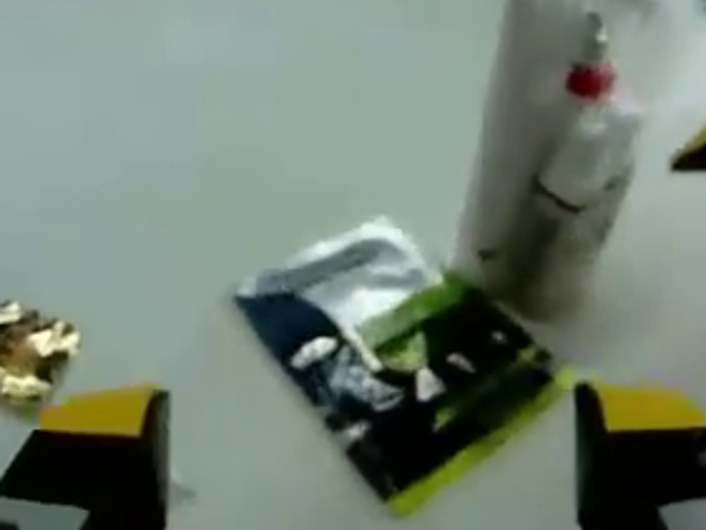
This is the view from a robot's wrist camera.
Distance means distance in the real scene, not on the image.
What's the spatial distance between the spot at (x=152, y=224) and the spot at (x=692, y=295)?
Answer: roughly 14.1 inches
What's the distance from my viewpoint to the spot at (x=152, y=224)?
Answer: roughly 13.1 inches
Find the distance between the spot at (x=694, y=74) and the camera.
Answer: roughly 23.5 inches
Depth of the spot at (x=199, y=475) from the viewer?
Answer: roughly 8.7 inches
